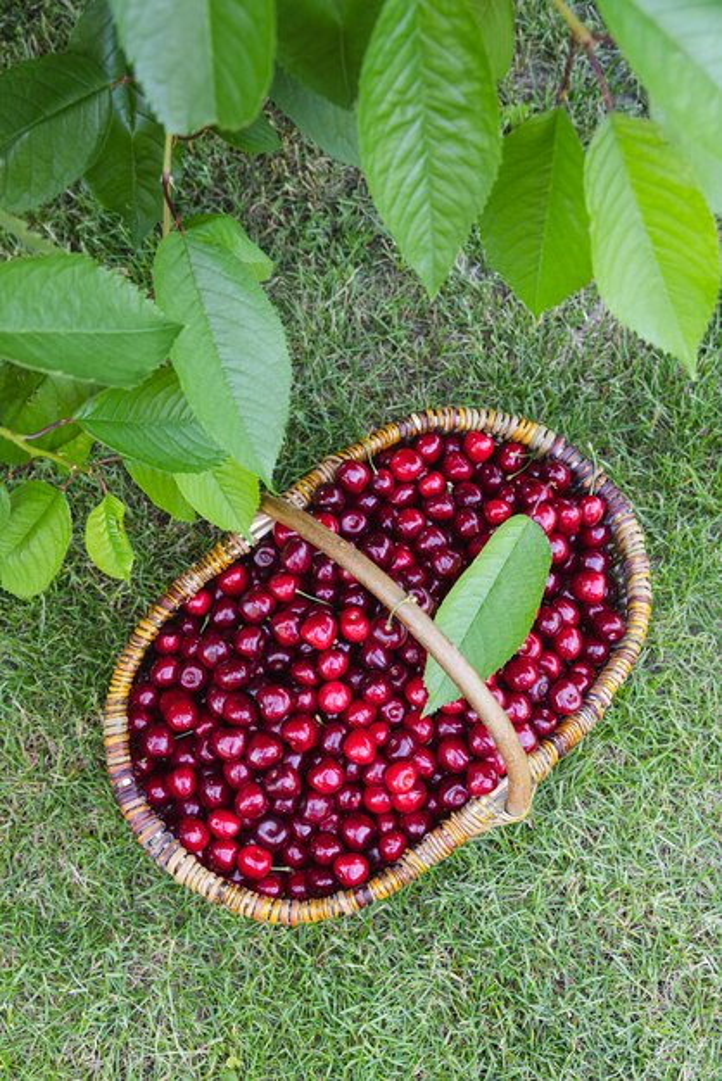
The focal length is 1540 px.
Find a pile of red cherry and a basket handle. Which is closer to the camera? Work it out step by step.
Pile of red cherry: pixel (346, 674), depth ≈ 111.0 cm
Basket handle: pixel (424, 639), depth ≈ 94.2 cm
Comparison: 94.2 < 111.0
Answer: basket handle
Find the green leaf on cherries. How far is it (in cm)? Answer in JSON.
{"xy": [493, 605], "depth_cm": 84.8}
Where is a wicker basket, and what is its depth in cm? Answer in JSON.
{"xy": [477, 807], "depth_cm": 104.5}
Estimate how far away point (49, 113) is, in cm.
74.4
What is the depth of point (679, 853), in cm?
120.9
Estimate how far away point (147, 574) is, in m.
1.207
